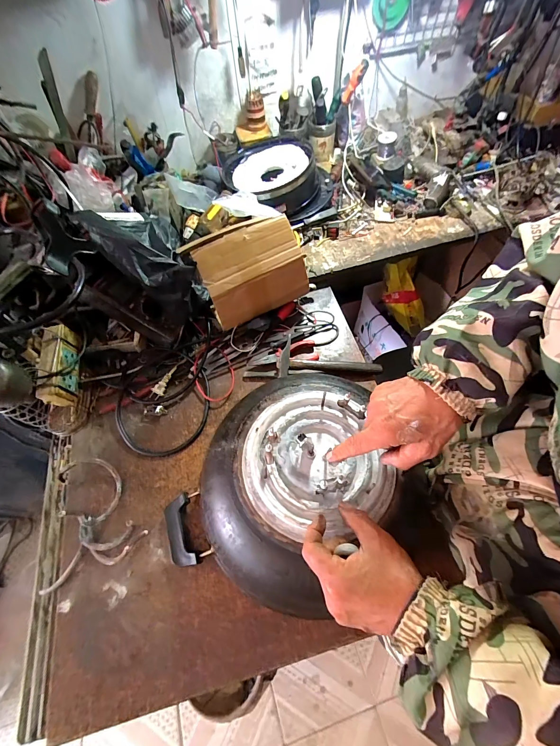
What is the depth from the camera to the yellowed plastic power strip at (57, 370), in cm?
50.0
